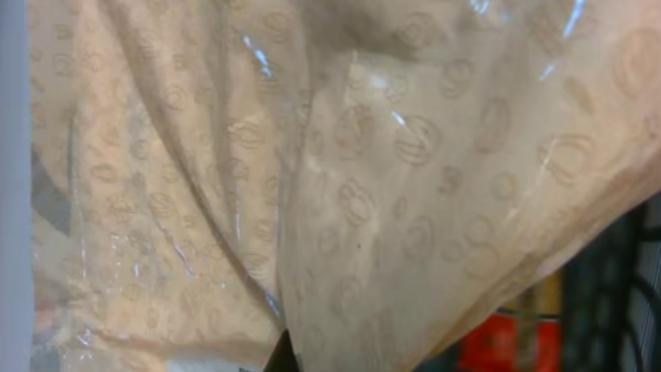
What is the distance between the surface at (201, 229) and the surface at (613, 343), measured point to point?
0.376 meters

If I'm looking through this camera, how far away is the surface at (613, 343)?
0.357 meters

Camera-wise, the surface at (196, 235) or the surface at (13, 284), which is closer?
the surface at (196, 235)

Can you tell how far the surface at (201, 229) is from the camera?
0.150 meters

Could you estimate how far the surface at (1, 148) is from the camera?
0.353 meters

Not the pixel distance, the real one: how far is the surface at (196, 235) from the surface at (620, 231)?
0.367 meters

How far is the surface at (620, 231) from me, looking through this camera?
0.363 meters

